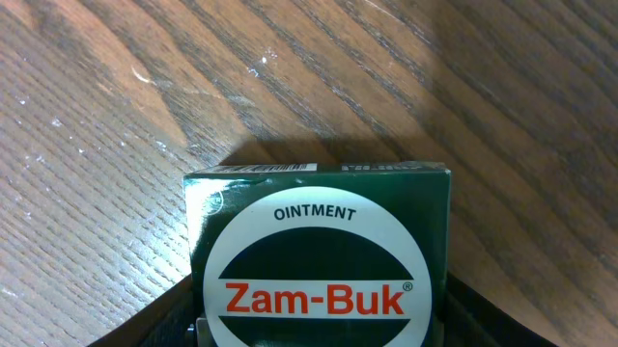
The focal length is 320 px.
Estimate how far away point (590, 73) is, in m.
0.091
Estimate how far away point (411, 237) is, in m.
0.073
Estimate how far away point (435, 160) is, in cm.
9.6
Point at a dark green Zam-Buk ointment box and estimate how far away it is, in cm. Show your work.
Location: (319, 237)
Edges: (192, 258), (446, 253)
Size in the image = √((446 - 192)² + (258 - 253)²) = 254 px
Real size ≈ 6.1 cm
Distance = focal length · real size / size in the image = 320 · 6.1 / 254 = 7.7 cm
